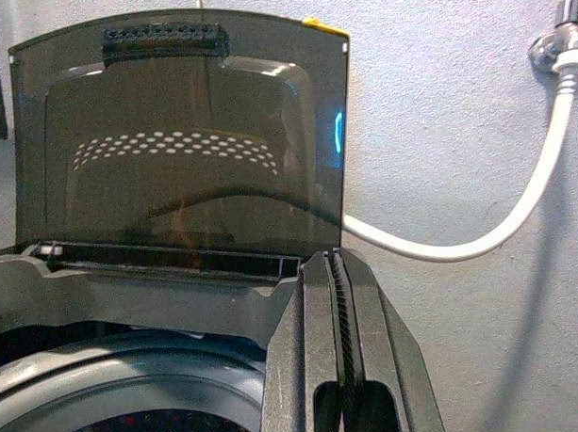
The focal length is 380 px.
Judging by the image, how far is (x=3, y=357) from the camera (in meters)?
0.465

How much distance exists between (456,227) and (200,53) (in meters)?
0.429

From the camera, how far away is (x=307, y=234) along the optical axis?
44.8 cm

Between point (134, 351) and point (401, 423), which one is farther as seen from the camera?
point (134, 351)

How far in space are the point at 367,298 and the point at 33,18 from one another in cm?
77.3

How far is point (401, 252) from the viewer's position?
446 millimetres

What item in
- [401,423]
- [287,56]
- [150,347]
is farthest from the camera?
[150,347]

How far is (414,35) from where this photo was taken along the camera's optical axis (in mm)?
540

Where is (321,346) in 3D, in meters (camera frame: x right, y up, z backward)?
(0.006, -0.025, -0.073)

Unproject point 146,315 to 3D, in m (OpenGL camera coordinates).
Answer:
(-0.180, -0.126, -0.481)

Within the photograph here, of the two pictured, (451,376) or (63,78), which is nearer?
(63,78)

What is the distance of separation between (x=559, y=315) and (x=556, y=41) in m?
0.389

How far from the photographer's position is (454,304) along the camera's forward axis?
592mm

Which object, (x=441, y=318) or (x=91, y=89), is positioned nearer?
(x=91, y=89)

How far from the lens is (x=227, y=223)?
47.3 centimetres

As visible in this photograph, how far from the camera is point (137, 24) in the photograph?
436 mm

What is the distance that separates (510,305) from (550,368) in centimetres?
11.6

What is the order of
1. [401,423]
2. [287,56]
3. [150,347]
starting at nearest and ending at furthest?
[401,423]
[287,56]
[150,347]

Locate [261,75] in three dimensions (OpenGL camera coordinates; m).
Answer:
(-0.031, 0.159, -0.427)

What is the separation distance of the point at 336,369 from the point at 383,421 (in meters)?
0.012

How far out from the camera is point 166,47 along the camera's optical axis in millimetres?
436

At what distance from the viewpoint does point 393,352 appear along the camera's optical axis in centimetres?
7.3

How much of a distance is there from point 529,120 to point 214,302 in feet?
1.620
